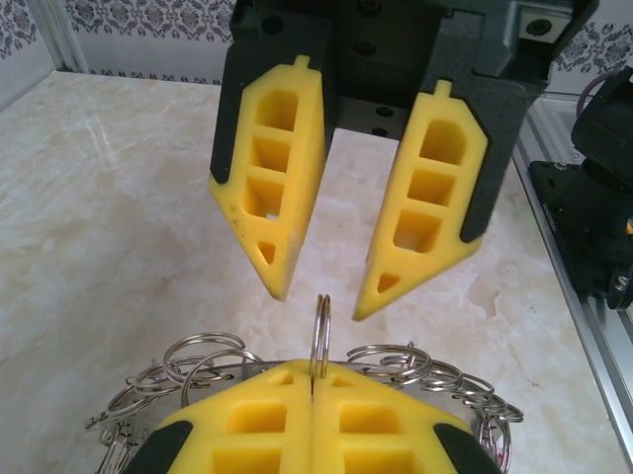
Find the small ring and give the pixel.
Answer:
(319, 321)

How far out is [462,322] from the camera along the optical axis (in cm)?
32.7

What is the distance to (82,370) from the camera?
29.1 cm

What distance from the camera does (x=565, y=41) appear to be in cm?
10.6

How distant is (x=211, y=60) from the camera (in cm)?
66.5

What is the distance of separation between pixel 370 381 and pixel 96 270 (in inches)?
13.66

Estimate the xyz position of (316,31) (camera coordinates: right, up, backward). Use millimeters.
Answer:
(2, 55, -102)

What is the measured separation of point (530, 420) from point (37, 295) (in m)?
0.407

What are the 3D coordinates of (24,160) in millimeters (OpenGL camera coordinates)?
(-348, 97, -468)

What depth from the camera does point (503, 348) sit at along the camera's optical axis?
311 mm

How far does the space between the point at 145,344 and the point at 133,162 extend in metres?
0.256

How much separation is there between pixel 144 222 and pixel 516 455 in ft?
1.237

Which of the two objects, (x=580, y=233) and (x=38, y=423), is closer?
(x=38, y=423)

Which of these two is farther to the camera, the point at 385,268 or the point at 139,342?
the point at 139,342

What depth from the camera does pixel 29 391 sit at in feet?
0.916

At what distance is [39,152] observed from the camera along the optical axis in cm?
48.1

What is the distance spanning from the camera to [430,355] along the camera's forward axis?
30.6 cm

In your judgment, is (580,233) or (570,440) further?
(580,233)
